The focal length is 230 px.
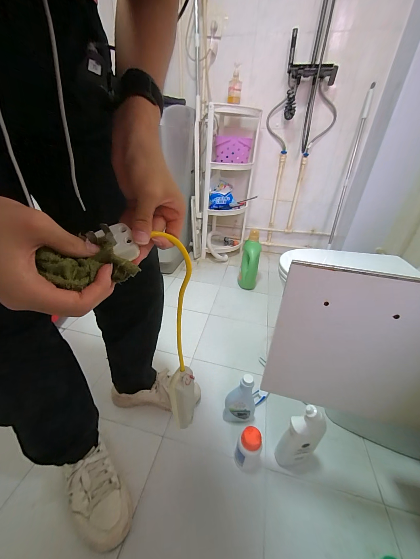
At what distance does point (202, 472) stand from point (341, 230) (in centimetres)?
168.2

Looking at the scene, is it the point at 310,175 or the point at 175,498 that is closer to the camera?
the point at 175,498

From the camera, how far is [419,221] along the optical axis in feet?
3.966

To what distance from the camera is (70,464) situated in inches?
20.74

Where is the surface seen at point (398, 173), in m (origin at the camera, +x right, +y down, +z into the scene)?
(1.123, -0.634, 1.346)

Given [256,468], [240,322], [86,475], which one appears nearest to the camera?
[86,475]

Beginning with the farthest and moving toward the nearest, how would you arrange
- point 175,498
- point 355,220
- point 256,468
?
point 355,220 → point 256,468 → point 175,498

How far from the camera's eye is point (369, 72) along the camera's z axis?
1.393 metres

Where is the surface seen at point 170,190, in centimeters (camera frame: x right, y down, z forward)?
(-4.6, -10.6, 26.7)

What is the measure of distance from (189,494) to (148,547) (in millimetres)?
129

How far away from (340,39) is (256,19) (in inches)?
20.75

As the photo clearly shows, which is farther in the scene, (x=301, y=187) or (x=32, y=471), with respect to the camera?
(x=301, y=187)

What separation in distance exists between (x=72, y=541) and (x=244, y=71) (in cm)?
230.4

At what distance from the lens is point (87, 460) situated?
522mm

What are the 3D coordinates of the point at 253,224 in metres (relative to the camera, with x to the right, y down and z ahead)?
(0.368, -0.467, 1.904)

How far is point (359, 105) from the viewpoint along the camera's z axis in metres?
1.455

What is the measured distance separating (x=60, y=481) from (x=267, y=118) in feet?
6.892

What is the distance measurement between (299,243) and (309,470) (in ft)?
5.332

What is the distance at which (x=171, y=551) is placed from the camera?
51.1cm

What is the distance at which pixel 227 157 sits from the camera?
4.965ft

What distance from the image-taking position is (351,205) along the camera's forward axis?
1591 mm

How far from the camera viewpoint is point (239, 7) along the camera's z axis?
1396 millimetres

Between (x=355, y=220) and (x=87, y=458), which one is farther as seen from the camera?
(x=355, y=220)
